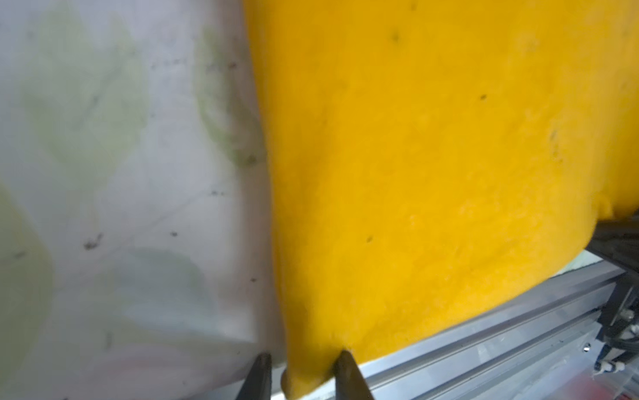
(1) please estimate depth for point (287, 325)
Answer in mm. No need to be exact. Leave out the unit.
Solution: 84
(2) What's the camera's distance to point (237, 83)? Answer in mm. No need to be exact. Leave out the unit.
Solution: 61
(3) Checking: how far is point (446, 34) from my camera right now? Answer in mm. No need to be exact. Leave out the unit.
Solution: 68
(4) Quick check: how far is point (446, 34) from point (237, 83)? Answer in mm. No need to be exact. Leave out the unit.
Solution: 48
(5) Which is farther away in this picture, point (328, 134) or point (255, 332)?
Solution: point (255, 332)
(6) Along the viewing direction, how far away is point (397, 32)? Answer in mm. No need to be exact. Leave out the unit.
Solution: 62
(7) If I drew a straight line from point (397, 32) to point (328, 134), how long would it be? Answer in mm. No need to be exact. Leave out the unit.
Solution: 24
